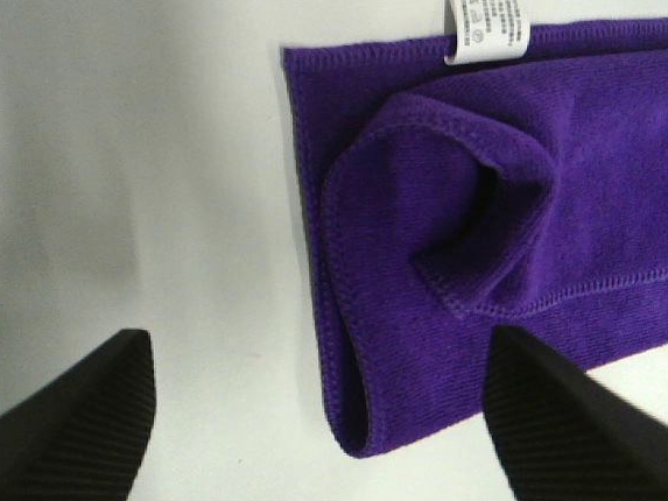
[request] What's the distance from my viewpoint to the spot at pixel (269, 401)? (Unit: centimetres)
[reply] Around 17.2 cm.
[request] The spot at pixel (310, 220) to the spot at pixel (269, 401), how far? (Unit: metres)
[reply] Approximately 0.055 m.
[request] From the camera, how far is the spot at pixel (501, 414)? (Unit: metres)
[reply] Around 0.115 m.
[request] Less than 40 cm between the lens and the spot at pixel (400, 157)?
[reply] Yes
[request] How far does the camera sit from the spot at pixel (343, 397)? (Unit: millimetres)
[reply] Close to 180 mm.
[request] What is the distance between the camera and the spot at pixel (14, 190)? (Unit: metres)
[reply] Estimated at 0.134 m.
